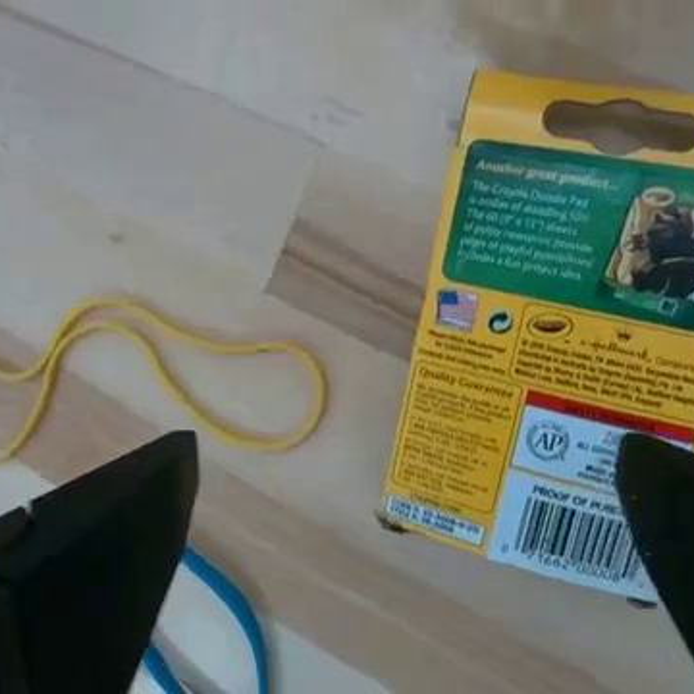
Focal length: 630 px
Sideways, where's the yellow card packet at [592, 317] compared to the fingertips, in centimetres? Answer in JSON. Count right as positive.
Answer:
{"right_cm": 4.4}
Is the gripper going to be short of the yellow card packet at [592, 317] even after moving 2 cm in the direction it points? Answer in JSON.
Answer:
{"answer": true}
